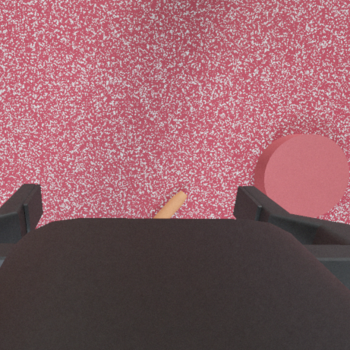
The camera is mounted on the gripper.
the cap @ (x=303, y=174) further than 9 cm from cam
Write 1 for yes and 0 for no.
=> 1
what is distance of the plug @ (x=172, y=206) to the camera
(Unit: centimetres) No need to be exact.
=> About 20 cm.
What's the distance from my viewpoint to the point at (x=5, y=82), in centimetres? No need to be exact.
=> About 17 cm.
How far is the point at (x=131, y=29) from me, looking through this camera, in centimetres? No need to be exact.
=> About 18 cm.
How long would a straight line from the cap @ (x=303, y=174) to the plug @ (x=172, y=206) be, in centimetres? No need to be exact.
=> About 9 cm.
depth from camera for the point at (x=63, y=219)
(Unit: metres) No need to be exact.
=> About 0.19 m.
